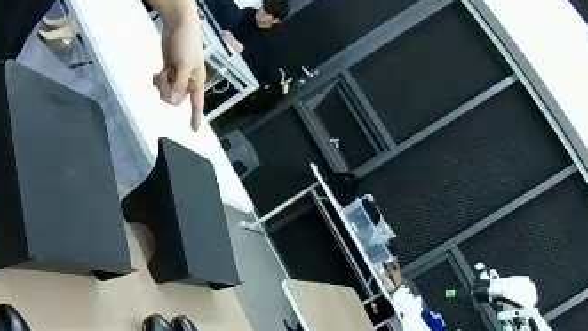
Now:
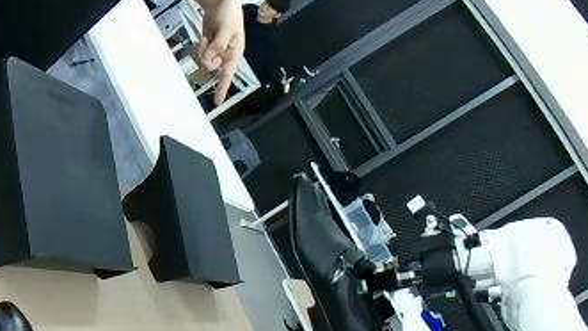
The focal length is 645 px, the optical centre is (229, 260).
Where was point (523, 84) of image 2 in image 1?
[522, 84]
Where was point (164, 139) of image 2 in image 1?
[162, 141]
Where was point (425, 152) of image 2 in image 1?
[424, 152]
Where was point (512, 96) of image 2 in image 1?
[511, 96]
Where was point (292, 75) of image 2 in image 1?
[291, 76]
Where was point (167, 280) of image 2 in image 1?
[166, 281]
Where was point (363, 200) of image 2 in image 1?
[362, 200]
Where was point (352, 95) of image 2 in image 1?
[351, 95]
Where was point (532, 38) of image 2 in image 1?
[530, 37]
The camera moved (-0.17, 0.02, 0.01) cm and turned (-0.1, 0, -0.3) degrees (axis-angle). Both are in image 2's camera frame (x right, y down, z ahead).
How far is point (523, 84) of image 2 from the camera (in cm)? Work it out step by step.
Same point in image 1: (522, 84)
Lens distortion: too large to triangulate
Depth ≈ 413.7 cm
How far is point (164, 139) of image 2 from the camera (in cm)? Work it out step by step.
Same point in image 1: (162, 141)
Lens distortion: small
With the camera's turn undone = (162, 141) rotated by (0.1, 0, 0.3) degrees = (163, 139)
Parallax in x = 163 − 164 = -1 px, too small to triangulate
Depth ≈ 105.7 cm
